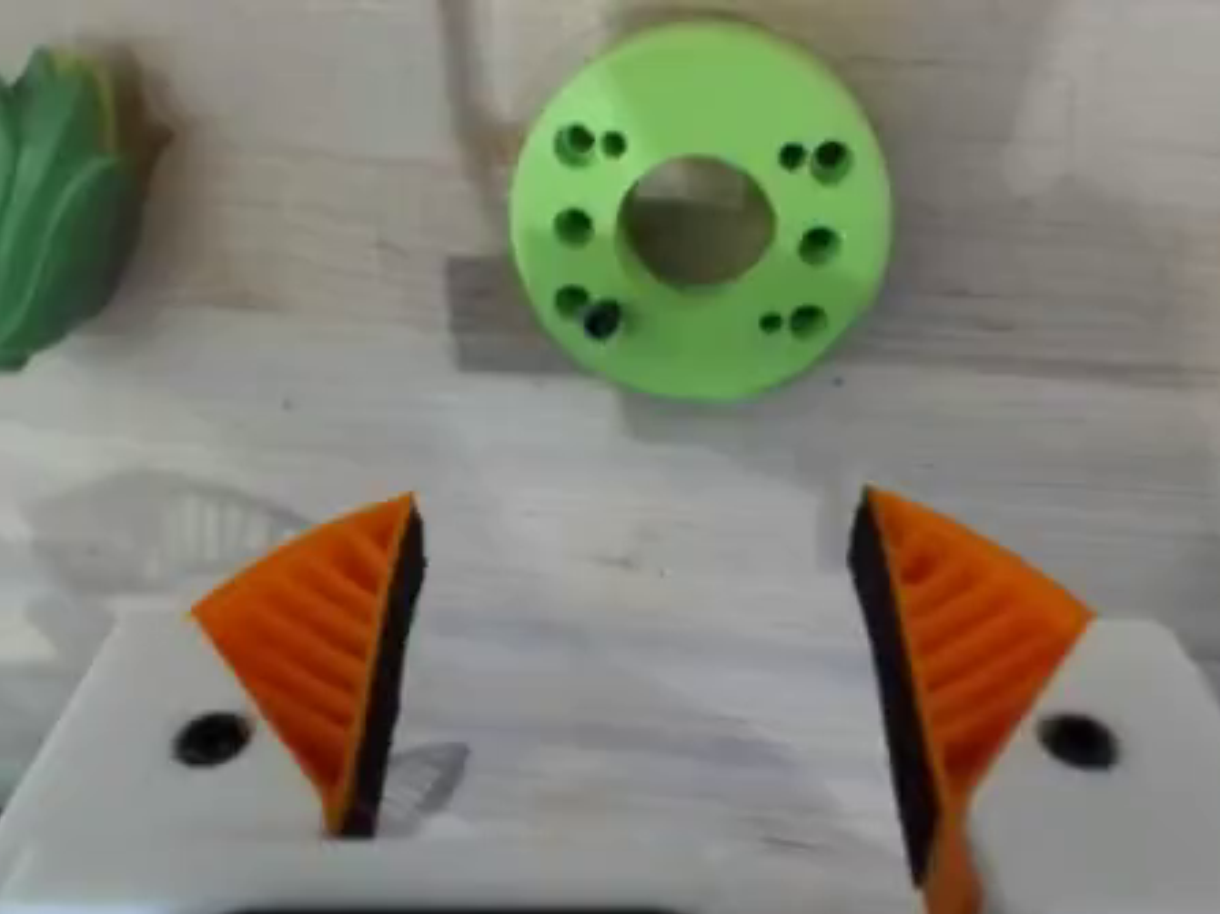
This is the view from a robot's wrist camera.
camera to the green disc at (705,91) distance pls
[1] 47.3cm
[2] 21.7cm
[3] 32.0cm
2
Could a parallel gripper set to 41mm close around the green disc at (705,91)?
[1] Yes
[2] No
2
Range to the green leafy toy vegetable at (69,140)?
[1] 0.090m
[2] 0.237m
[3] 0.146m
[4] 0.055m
2
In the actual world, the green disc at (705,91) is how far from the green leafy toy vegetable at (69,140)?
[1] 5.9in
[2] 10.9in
1
